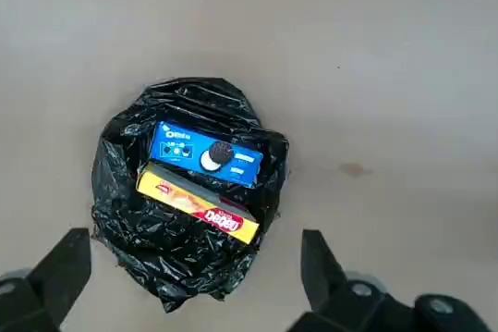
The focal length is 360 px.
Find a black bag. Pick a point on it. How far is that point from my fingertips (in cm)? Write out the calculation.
Where the fingertips would meet: at (197, 235), depth ≈ 15.6 cm
Black bag: at (176, 256), depth ≈ 63.5 cm
Forward = object depth - fingertip depth = 63.5 - 15.6 = 47.9 cm
Right of the fingertips ≈ -6.2 cm
Down from the fingertips ≈ 19.4 cm
Total distance = √(forward² + right² + down²) = √(47.9² + (-6.2)² + 19.4²) = 52.1 cm
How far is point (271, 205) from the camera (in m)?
0.612
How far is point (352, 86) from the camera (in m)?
0.653
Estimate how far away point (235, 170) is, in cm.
59.3
